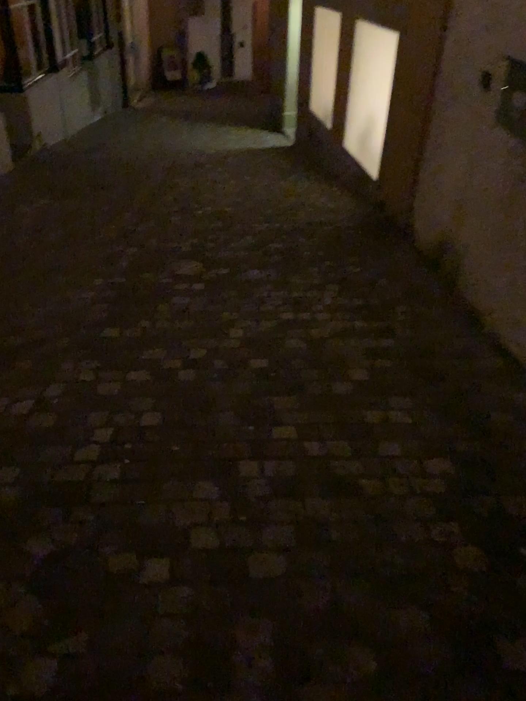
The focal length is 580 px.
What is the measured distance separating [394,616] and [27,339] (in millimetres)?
2034

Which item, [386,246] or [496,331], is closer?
[496,331]

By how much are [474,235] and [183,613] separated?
2.25 meters

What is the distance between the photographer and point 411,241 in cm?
414

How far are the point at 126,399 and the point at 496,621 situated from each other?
1.46 meters

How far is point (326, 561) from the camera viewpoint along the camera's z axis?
1564 millimetres

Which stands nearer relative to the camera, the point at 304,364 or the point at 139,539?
the point at 139,539

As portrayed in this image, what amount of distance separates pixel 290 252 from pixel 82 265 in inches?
52.6

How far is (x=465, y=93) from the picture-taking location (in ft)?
10.5

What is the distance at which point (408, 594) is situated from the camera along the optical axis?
149 cm

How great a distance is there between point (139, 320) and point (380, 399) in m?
1.27

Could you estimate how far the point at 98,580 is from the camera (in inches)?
58.7

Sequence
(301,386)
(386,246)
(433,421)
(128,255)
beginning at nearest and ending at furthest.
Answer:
1. (433,421)
2. (301,386)
3. (128,255)
4. (386,246)

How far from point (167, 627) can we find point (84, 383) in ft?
3.95

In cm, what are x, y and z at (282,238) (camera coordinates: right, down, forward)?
(14, -74, 411)

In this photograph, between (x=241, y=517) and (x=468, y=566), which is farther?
(x=241, y=517)

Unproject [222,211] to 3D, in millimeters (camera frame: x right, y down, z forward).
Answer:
(-331, -1093, 4812)

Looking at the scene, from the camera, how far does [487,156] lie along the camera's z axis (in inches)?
110

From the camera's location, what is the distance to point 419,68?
4.13 m

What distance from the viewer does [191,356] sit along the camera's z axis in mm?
2582

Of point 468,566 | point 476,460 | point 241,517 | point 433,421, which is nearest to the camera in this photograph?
point 468,566

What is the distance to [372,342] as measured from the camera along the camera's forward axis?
8.98 feet

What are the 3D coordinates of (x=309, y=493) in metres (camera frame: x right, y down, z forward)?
(0.15, 0.47, 1.81)
